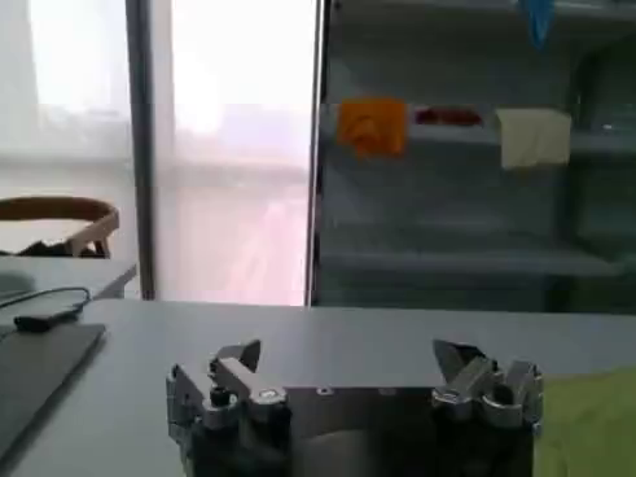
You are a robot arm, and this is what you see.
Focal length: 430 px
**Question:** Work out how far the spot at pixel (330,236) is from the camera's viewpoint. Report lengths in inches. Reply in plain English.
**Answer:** Measured from the camera, the spot at pixel (330,236) is 53.8in away.

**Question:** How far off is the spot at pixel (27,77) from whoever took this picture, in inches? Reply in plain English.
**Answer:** Measured from the camera, the spot at pixel (27,77) is 66.1in away.

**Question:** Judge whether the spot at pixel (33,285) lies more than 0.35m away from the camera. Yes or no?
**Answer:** yes

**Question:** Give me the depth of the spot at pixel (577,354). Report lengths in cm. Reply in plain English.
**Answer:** In camera coordinates, the spot at pixel (577,354) has a depth of 55.0cm.

